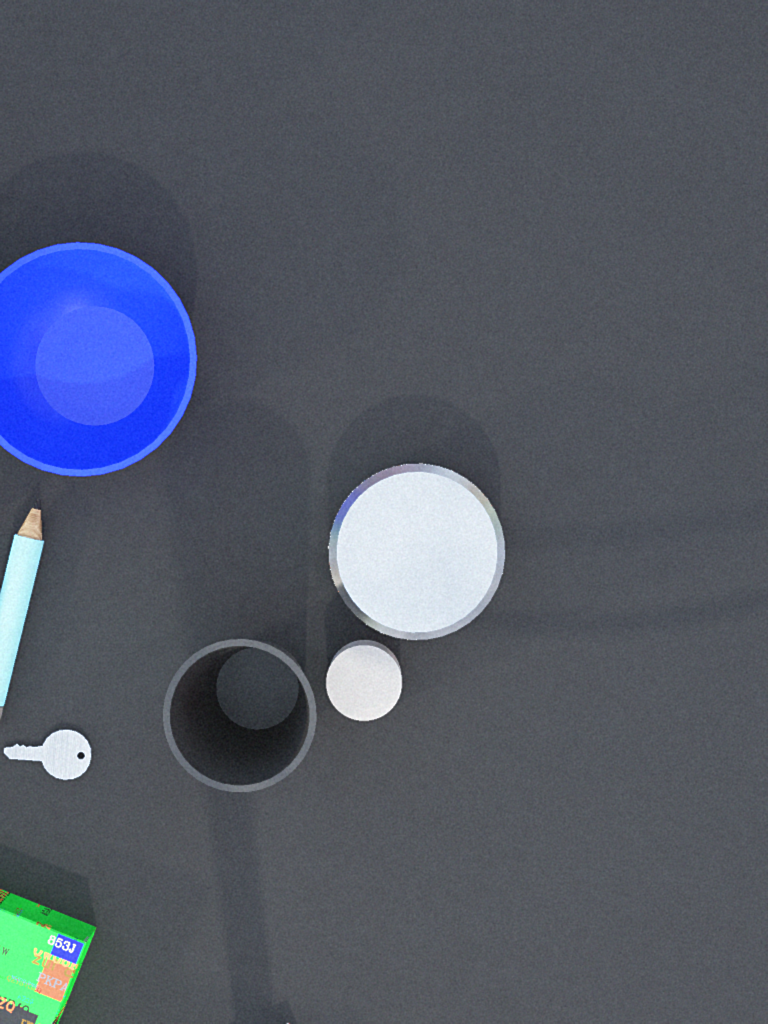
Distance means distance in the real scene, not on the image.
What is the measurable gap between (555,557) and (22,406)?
27.5 cm

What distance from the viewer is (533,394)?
0.774 m

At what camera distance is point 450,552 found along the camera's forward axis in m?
0.740

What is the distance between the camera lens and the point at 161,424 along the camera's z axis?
75.1 centimetres

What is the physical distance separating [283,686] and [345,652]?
0.143ft

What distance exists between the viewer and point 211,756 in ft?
2.317

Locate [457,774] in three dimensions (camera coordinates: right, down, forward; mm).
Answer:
(37, 132, 776)

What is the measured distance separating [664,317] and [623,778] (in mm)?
232

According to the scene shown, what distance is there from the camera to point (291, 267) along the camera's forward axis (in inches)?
30.44

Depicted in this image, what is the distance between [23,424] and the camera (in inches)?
29.76

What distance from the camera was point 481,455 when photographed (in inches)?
30.49

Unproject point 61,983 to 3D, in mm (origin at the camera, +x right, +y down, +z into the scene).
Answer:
(-157, 229, 750)

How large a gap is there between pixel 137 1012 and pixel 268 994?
0.067m

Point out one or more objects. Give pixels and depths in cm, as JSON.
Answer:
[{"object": "cup", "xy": [240, 715], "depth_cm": 77.2}, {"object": "key", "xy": [57, 753], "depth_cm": 77.3}]

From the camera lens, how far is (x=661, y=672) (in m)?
0.776
